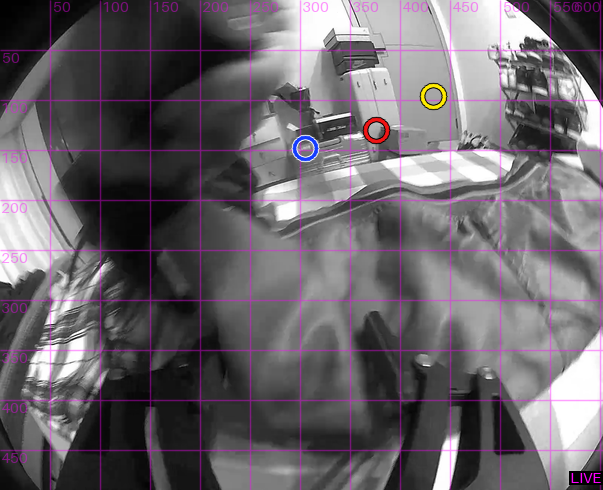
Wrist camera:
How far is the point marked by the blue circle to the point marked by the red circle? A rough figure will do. 0.6 m
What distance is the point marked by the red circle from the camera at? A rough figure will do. 1.6 m
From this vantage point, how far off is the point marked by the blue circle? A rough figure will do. 1.6 m
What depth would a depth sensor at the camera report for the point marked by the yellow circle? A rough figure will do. 1.5 m
